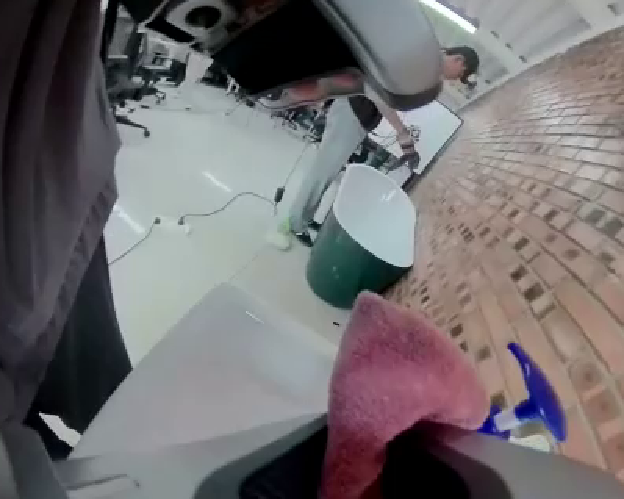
Point (202, 238) vs point (551, 132): is the first one farther from the camera?
Answer:
Yes
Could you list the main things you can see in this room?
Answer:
I can see a fuzzy cloth, a blue pump top, a green tub-shaped object with a white top, a person in a dark top and light trousers, office chairs, a cable on the floor, a white surface and a brick-patterned wall.
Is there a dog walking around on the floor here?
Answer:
No, there is no dog in view.
which of point (559, 352) and the red cloth located at (391, 360) does the camera see from farther away
Answer:
Point (559, 352)
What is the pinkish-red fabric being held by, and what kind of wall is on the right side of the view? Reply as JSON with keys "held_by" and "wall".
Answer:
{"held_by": "the gripper", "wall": "brick"}
Distance of point (312, 271) from the lens in centimeters?
Answer:
Roughly 151.1 cm
The point located at (527, 410): more than 2 cm from the lens or not?
Answer:
Yes
